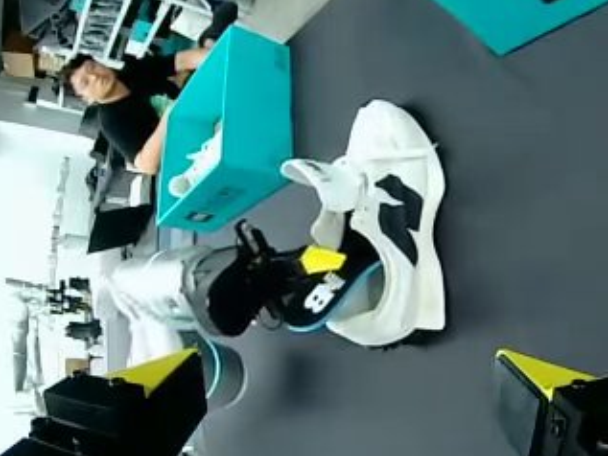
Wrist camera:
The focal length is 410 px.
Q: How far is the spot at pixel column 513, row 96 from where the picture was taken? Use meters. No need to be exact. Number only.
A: 0.36
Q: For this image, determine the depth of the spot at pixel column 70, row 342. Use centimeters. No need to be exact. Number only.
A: 375
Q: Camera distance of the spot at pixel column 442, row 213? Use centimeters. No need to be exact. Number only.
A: 43
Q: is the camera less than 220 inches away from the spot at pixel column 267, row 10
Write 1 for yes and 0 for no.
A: 1
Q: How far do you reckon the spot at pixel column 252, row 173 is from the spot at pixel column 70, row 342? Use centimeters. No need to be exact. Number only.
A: 419
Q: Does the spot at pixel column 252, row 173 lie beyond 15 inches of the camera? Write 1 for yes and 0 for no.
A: 1
